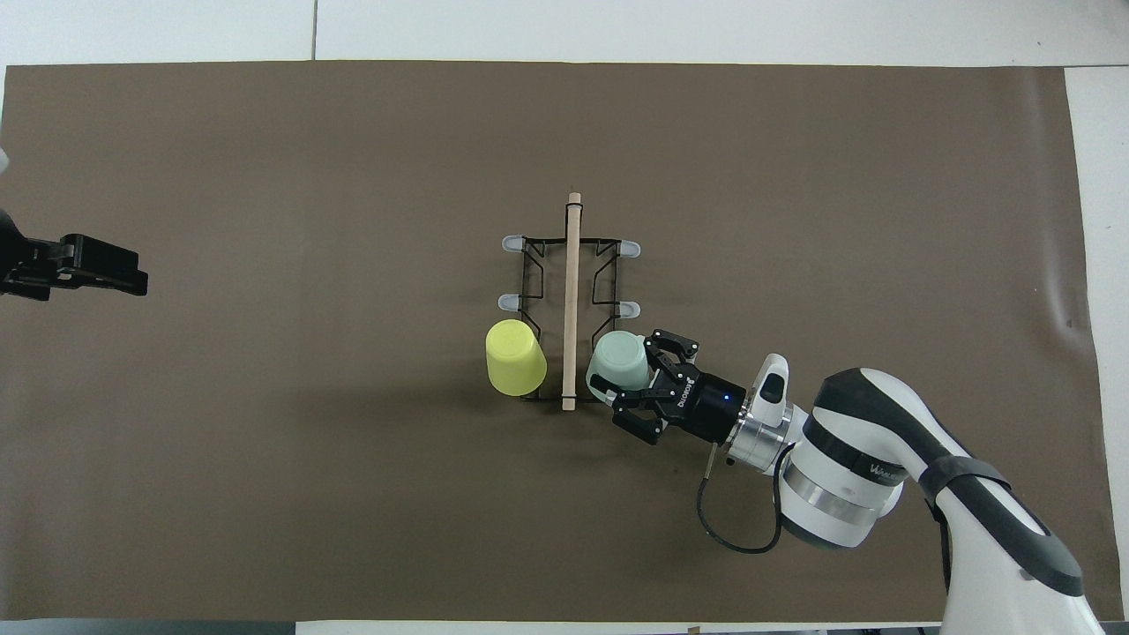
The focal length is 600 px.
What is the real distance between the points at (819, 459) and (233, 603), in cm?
76.6
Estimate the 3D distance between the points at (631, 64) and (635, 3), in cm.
10.2
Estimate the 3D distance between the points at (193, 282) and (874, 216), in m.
0.985
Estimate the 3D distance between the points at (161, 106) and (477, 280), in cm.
53.5
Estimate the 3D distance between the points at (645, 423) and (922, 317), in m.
0.460
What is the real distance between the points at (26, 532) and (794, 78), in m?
1.251
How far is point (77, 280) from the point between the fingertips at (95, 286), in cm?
7.7
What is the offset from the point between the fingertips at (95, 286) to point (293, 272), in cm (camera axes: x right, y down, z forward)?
4.0, -3.5, 30.9
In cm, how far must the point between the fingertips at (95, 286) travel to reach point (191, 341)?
32.3
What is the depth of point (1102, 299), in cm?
85.6
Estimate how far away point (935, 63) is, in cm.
90.0
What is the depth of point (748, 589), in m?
0.815
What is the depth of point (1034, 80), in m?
0.893
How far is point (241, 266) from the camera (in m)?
0.861
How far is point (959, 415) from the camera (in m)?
0.843
